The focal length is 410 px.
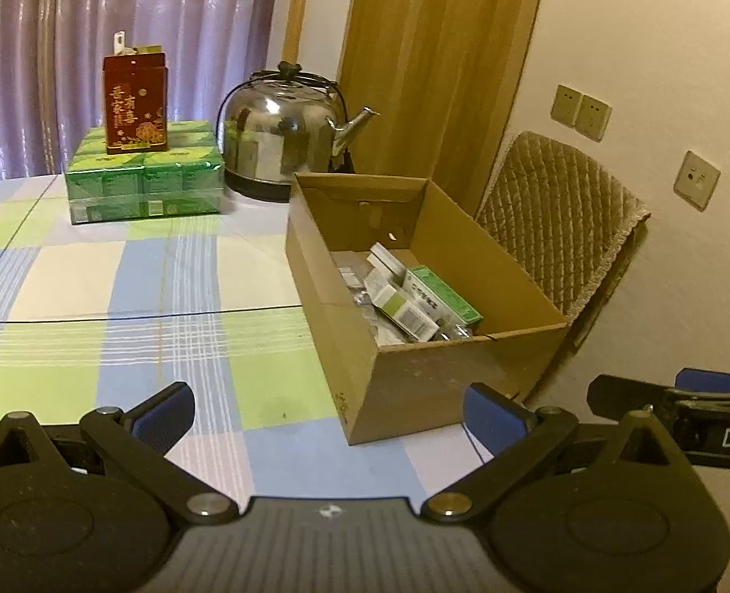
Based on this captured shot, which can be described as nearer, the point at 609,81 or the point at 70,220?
the point at 70,220

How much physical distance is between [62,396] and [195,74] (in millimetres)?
1443

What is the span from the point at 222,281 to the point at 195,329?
9.7 cm

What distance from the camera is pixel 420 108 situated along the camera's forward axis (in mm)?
908

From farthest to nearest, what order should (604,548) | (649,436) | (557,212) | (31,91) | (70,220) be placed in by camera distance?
(31,91)
(557,212)
(70,220)
(649,436)
(604,548)

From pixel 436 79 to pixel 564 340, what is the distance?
69.8 centimetres

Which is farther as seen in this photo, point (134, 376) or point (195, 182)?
point (195, 182)

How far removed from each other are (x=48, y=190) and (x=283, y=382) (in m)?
0.640

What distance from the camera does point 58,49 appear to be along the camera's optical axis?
3.233 ft

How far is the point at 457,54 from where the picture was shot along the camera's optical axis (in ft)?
2.783

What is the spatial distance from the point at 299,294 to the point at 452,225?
0.233 m

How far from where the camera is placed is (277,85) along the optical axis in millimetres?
681

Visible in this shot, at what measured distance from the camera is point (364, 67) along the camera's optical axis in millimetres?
795

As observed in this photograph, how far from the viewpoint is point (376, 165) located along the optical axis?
96.3cm

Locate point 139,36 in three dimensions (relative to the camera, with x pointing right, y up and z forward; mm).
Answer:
(-830, 986, 1155)

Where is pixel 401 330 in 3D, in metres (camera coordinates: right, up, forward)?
(0.038, -0.035, 0.421)

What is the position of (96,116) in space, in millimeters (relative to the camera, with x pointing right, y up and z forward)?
(-1038, 706, 1248)

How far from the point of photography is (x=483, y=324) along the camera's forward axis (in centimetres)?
51.0

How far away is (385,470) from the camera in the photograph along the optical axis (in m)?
0.363

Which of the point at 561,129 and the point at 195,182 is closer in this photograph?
the point at 195,182

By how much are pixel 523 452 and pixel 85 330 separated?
48.7cm

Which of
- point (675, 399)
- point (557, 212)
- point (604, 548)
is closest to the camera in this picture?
point (604, 548)

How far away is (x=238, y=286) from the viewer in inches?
20.85
